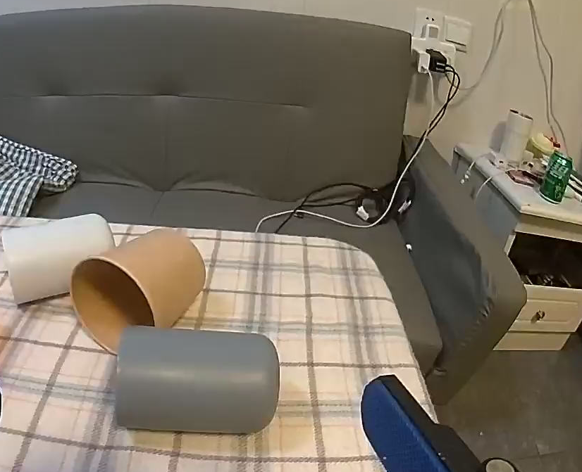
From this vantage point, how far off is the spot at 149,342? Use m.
Estimated at 0.252 m.

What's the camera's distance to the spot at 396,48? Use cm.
96.2 cm from the camera.

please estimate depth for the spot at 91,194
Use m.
0.940 m or so.

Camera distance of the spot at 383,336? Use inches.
15.7 in, roughly.

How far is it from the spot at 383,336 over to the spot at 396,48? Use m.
It comes to 0.799 m.

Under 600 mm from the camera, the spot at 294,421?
yes

